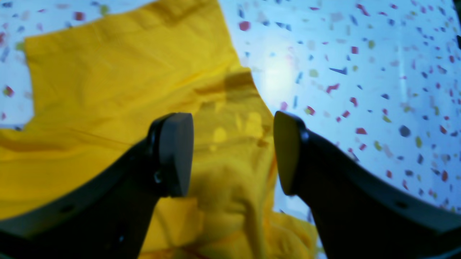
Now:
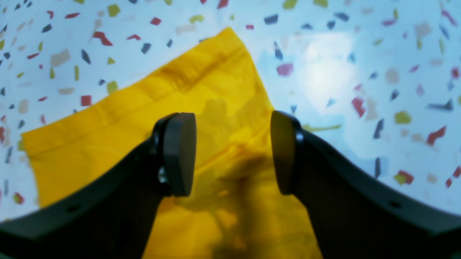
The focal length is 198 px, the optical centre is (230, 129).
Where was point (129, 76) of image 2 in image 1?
[124, 8]
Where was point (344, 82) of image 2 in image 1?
[282, 43]
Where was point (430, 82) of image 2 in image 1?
[334, 53]
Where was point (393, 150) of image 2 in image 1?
[305, 92]
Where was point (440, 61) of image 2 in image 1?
[345, 40]
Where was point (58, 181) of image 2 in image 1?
[52, 80]
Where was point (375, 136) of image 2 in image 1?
[296, 82]
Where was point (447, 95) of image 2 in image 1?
[344, 63]
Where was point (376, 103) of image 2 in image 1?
[299, 60]
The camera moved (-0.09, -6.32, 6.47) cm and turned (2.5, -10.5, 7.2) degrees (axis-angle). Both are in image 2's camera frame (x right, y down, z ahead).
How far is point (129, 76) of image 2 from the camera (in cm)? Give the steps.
In image 1: (124, 8)
Lens distortion: small
Without the rotation = (124, 8) rotated by (-2.5, 10.5, -7.2) degrees = (157, 39)
Disparity in y = 39 - 76 = -37 px
Pixels from centre = 39 - 129 = -90 px
Depth = (focal length * move down - pixels from centre * move ahead) / disparity = (198 * (-6.32) - (-90) * 6.47) / (-37) = (-1251.36 - (-582.3)) / (-37) = -669.06 / (-37) = 18.1 cm
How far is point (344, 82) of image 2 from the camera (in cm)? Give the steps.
In image 1: (282, 43)
Lens distortion: small
Without the rotation = (282, 43) rotated by (-2.5, 10.5, -7.2) degrees = (310, 40)
Disparity in y = 40 - 82 = -42 px
Pixels from centre = 40 - 129 = -89 px
Depth = (focal length * move down - pixels from centre * move ahead) / disparity = (198 * (-6.32) - (-89) * 6.47) / (-42) = (-1251.36 - (-575.83)) / (-42) = -675.53 / (-42) = 16.1 cm
